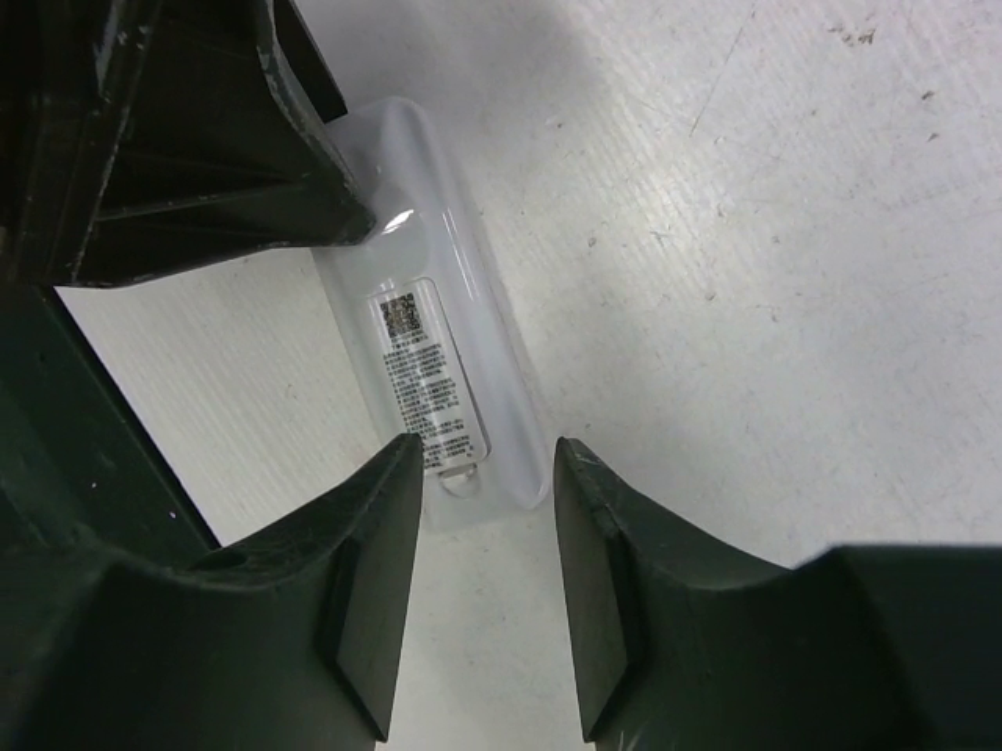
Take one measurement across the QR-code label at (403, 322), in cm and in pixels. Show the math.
Actual span ≈ 1.1 cm
Opposite edges: (396, 298), (407, 336)
Apparent span = √((407 - 396)² + (336 - 298)²) = 40 px
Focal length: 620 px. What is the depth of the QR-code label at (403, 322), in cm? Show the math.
Distance = focal length · actual span / apparent span = 620 · 1.1 / 40 = 17.1 cm
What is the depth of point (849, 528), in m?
0.190
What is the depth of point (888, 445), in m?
0.185
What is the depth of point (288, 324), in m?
0.212
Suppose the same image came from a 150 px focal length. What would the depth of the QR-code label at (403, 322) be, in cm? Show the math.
Distance = focal length · actual span / apparent span = 150 · 1.1 / 40 = 4.1 cm
